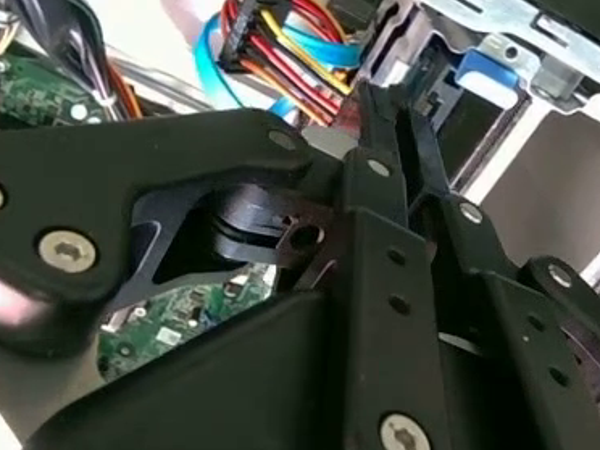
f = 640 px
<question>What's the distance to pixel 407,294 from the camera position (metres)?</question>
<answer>0.088 metres</answer>
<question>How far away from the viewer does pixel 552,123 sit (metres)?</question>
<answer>0.282 metres</answer>
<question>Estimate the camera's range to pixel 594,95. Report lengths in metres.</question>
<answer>0.167 metres</answer>
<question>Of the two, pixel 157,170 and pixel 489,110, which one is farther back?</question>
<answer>pixel 489,110</answer>
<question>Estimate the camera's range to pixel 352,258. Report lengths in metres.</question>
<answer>0.091 metres</answer>
